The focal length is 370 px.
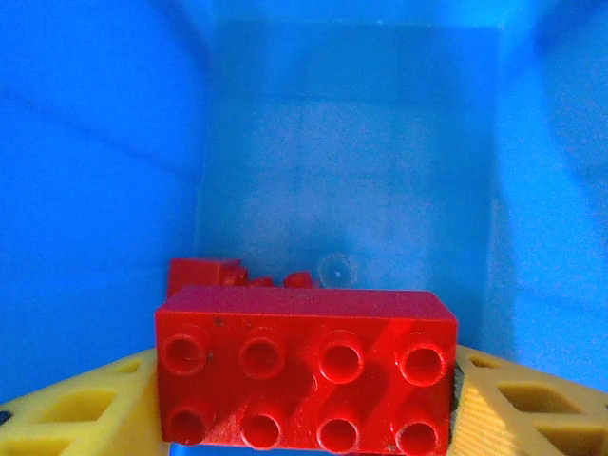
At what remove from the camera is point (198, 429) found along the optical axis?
0.258 ft

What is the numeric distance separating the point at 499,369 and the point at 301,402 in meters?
0.04

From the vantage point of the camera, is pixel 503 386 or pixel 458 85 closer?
pixel 503 386

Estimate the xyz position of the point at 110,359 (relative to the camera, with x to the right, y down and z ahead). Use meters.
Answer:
(-0.054, 0.037, 0.105)

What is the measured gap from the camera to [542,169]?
0.13 metres

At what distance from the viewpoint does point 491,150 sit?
0.523ft

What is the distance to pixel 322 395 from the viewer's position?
3.04 inches

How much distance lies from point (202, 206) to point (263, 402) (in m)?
0.11

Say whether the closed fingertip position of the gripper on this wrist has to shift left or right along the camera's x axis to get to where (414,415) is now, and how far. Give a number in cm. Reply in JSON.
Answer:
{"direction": "right", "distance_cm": 2.2}

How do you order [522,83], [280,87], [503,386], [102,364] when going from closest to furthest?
1. [503,386]
2. [102,364]
3. [522,83]
4. [280,87]

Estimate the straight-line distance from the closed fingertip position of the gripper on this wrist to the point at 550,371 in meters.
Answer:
0.08

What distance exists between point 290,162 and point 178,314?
0.338ft

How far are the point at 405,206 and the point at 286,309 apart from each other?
0.10 meters

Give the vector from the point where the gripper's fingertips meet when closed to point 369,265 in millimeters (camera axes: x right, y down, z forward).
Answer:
(29, -19, 70)

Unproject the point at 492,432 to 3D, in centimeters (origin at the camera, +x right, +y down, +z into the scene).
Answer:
(3.4, 3.6, 6.5)

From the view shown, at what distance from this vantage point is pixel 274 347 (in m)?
0.07

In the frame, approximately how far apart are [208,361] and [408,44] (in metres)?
0.15

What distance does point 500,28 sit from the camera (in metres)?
0.16

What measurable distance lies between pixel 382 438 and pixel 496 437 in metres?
0.02

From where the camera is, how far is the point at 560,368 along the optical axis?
11.3 centimetres

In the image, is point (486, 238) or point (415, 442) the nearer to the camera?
point (415, 442)

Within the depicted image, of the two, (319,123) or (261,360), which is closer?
(261,360)

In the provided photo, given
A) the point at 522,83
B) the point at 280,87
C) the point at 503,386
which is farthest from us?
the point at 280,87

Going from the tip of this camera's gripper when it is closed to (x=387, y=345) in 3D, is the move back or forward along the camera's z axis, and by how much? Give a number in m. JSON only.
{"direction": "back", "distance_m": 0.017}

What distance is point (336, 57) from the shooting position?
0.546ft

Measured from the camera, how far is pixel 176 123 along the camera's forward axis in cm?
13.8

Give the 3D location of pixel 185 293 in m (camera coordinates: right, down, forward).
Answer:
(-0.027, 0.015, 0.087)
